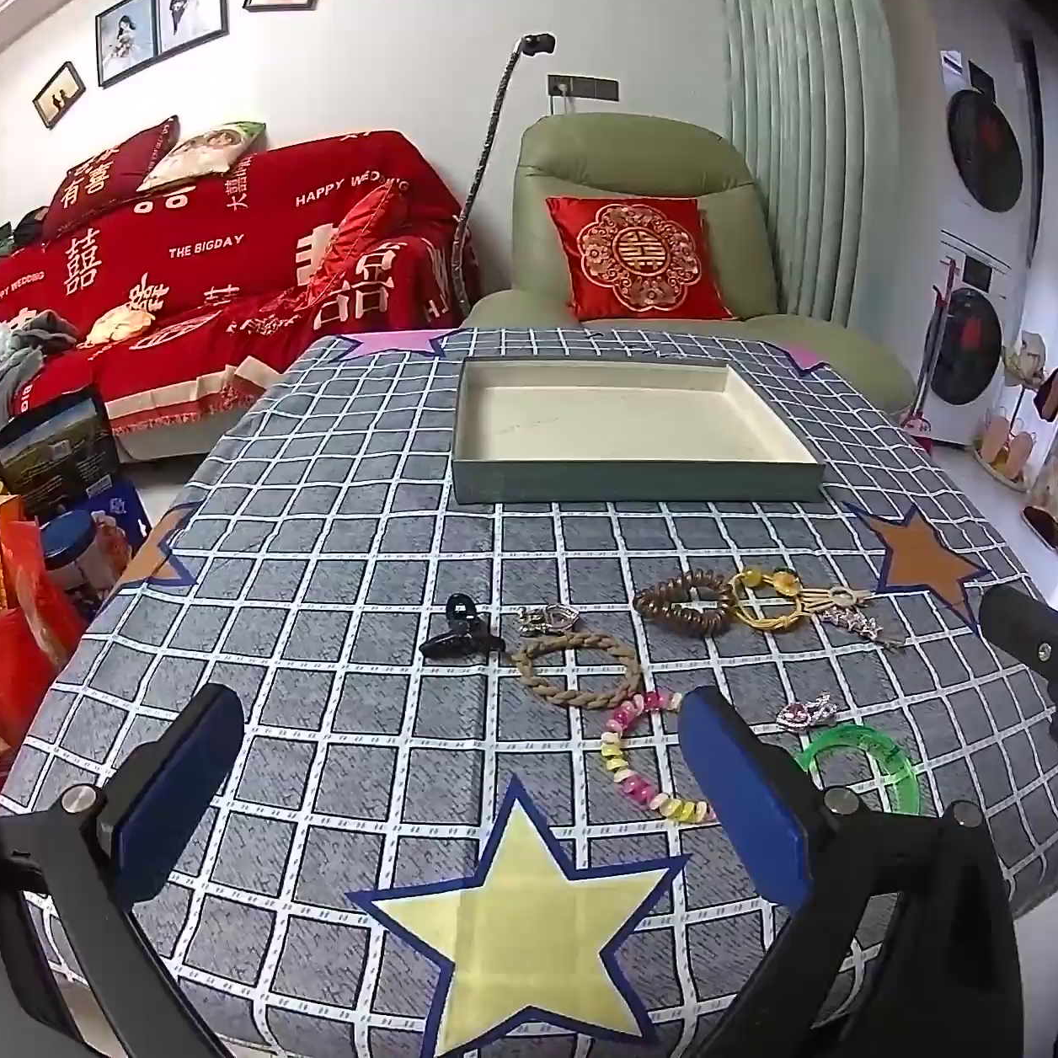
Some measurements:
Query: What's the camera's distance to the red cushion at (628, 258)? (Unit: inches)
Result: 41.7 inches
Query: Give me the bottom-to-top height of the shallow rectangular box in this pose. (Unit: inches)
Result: 1.4 inches
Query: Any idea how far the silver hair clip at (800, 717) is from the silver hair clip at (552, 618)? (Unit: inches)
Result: 5.7 inches
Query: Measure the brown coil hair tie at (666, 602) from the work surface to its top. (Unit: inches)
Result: 0.7 inches
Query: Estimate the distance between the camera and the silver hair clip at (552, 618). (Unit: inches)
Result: 10.8 inches
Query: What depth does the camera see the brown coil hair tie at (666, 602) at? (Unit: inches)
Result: 10.9 inches
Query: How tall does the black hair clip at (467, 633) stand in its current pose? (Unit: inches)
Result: 0.8 inches
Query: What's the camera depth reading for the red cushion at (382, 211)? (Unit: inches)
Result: 41.5 inches
